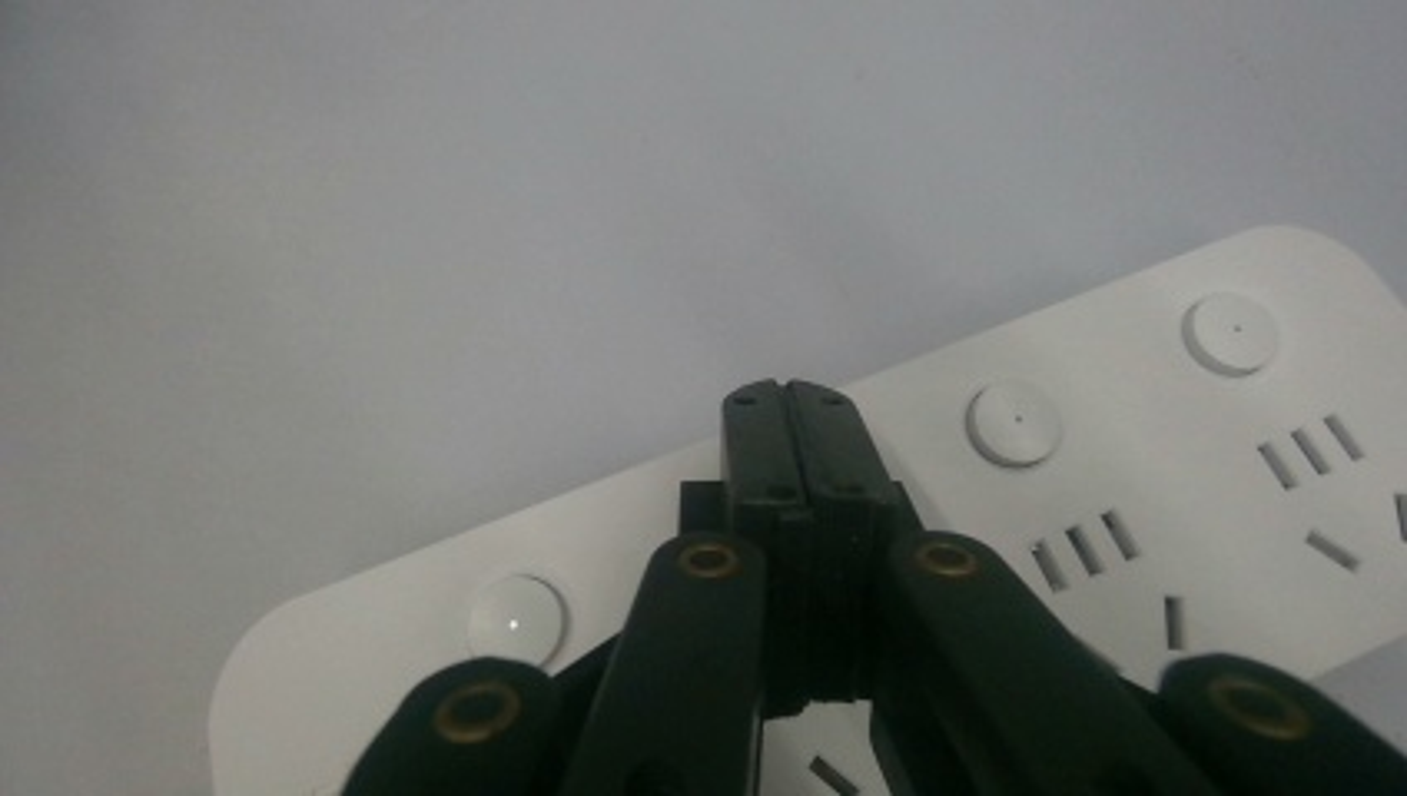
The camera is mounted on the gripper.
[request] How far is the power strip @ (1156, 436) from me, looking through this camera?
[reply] About 0.11 metres
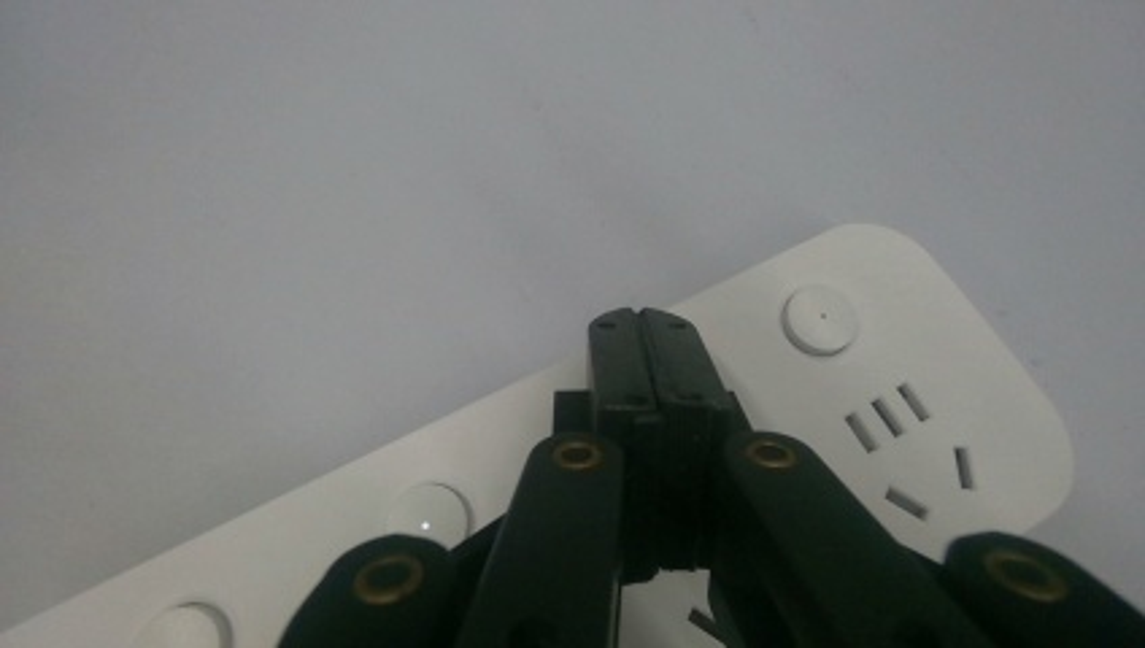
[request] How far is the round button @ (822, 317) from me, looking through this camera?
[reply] About 0.11 metres
